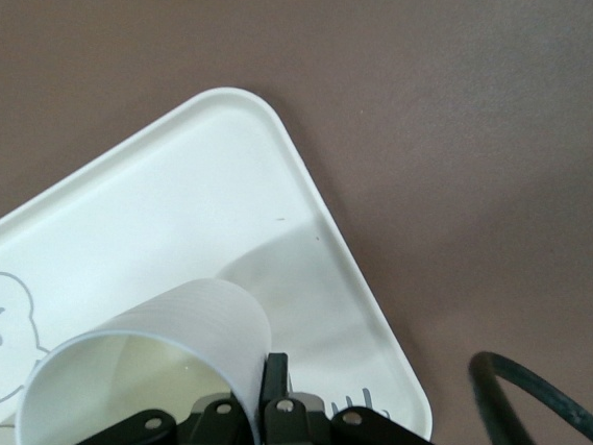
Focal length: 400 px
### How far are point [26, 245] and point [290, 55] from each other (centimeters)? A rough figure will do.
19 centimeters

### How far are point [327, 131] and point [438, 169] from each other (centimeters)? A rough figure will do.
6 centimeters

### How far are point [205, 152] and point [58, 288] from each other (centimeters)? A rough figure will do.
12 centimeters

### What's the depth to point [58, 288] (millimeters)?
240 millimeters

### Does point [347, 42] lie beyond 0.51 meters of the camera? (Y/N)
N

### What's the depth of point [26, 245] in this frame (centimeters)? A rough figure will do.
24 centimeters

